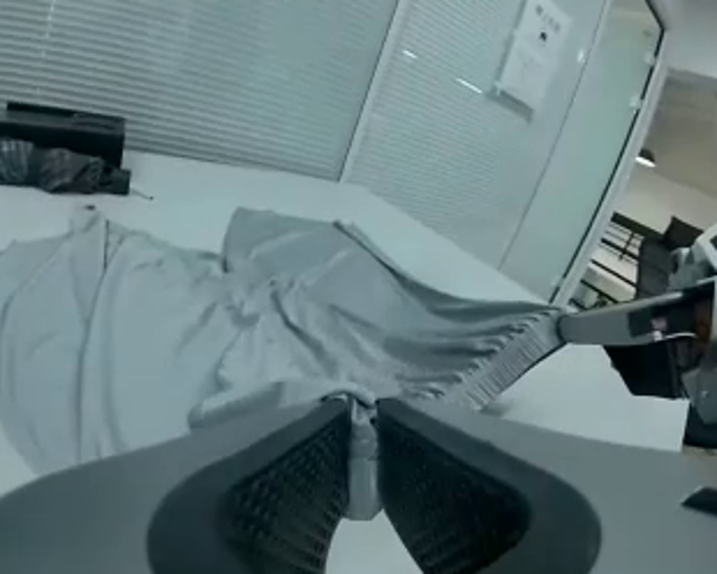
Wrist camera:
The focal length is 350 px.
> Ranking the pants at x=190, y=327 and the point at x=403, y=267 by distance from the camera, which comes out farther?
The point at x=403, y=267 sits farther back.
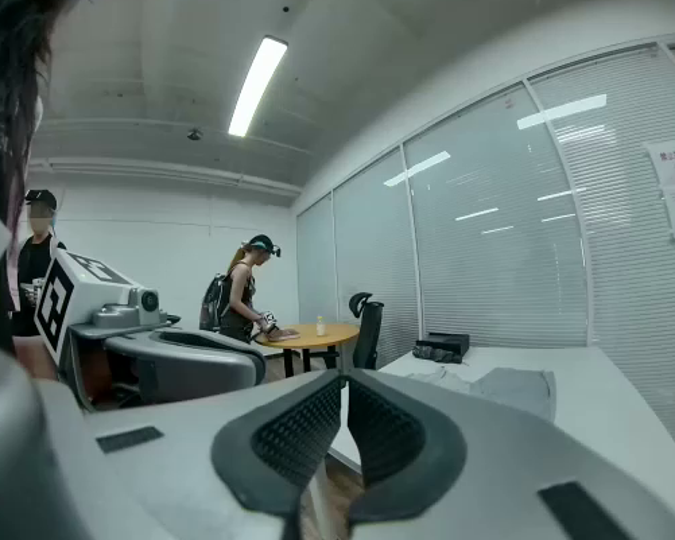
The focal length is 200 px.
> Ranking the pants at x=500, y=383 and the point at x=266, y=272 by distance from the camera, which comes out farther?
The point at x=266, y=272 sits farther back.
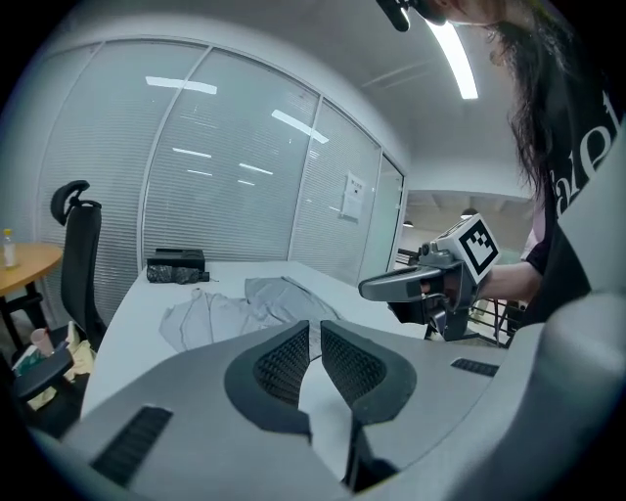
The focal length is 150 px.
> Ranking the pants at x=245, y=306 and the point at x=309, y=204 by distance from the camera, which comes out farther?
The point at x=309, y=204 sits farther back.
